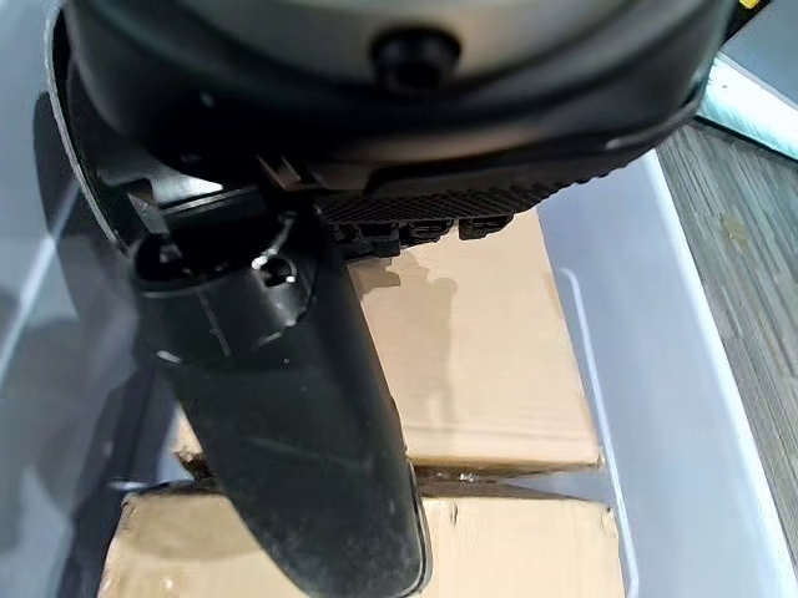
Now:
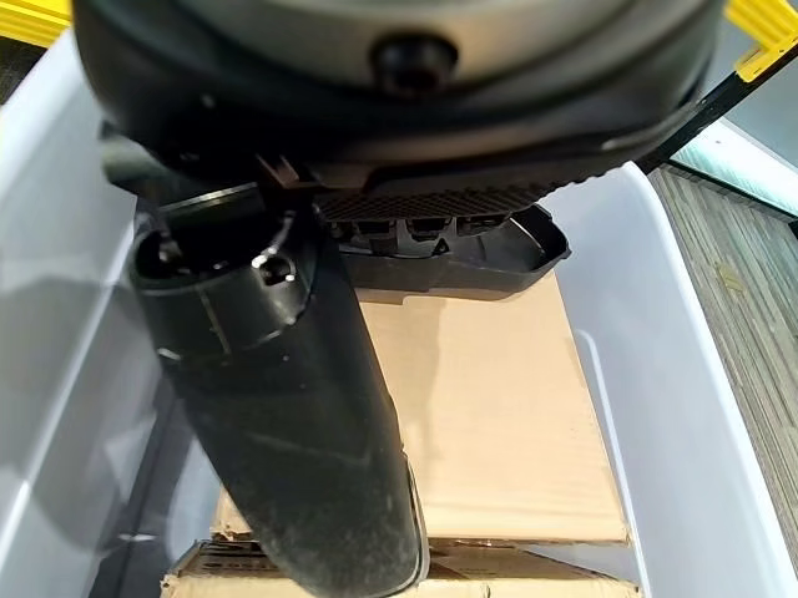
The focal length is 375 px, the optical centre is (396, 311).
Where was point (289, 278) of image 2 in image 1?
on the gripper
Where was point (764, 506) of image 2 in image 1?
[739, 423]
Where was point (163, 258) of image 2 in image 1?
on the gripper
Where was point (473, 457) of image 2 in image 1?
[442, 386]
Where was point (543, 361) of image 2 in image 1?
[517, 294]
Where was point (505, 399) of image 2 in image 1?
[477, 330]
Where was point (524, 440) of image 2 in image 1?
[495, 370]
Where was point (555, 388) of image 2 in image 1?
[529, 319]
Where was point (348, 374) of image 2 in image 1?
on the gripper
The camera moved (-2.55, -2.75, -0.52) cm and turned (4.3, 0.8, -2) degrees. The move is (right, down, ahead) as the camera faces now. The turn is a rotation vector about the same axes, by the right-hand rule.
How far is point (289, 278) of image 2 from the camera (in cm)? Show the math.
In image 1: it moves with the camera, so can't triangulate
Depth by eye ≈ 6.0 cm
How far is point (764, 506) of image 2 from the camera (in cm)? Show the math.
In image 1: (739, 423)
Lens distortion: too large to triangulate
Depth by eye ≈ 21.6 cm
